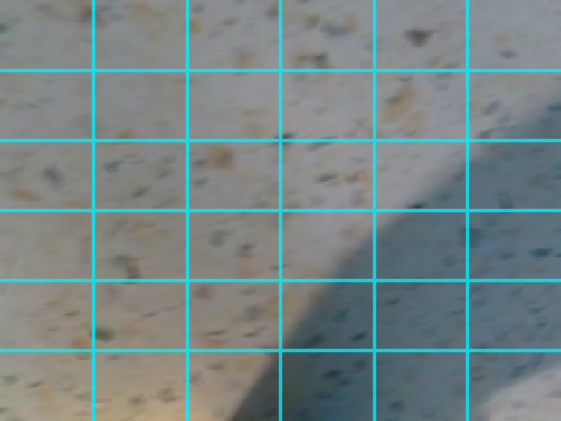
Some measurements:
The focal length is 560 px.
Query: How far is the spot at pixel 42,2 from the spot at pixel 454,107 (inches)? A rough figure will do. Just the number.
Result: 2
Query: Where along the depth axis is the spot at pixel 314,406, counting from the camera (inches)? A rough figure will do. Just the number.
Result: 4
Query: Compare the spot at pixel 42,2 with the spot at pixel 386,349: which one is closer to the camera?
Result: spot at pixel 42,2
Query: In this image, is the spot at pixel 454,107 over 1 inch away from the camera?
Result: yes
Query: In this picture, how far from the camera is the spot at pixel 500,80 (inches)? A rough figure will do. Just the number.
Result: 3
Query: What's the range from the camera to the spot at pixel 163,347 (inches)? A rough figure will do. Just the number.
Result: 3
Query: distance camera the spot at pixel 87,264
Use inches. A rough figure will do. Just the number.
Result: 3
